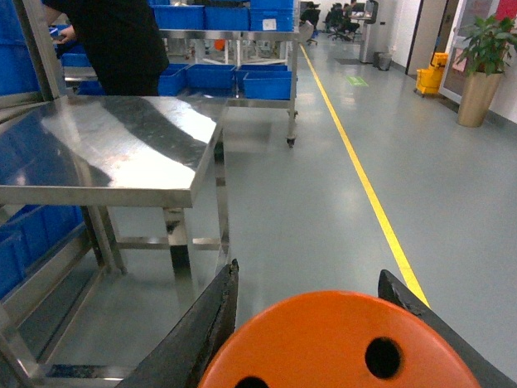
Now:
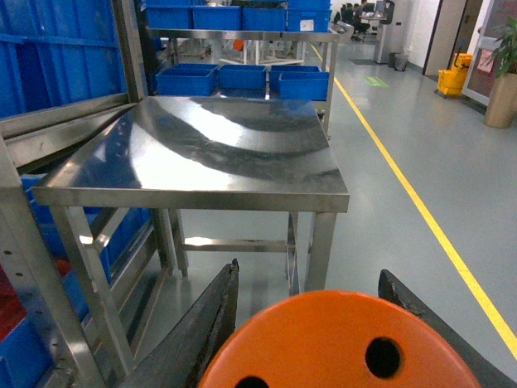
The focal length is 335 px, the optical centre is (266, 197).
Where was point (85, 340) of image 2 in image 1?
out of view
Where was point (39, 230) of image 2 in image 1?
out of view
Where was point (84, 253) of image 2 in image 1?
out of view
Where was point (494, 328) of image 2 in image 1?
hidden
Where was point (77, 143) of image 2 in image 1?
out of view
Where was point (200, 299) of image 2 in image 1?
on the gripper
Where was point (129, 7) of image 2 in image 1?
[32, 5]
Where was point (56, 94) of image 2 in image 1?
out of view
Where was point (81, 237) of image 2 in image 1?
out of view
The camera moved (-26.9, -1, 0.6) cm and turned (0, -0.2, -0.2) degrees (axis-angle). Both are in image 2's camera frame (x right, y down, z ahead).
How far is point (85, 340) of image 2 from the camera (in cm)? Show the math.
In image 1: out of view, so can't triangulate
Depth ~ 75.6 cm
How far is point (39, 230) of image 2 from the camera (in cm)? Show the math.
In image 1: out of view, so can't triangulate
Depth ~ 59.4 cm
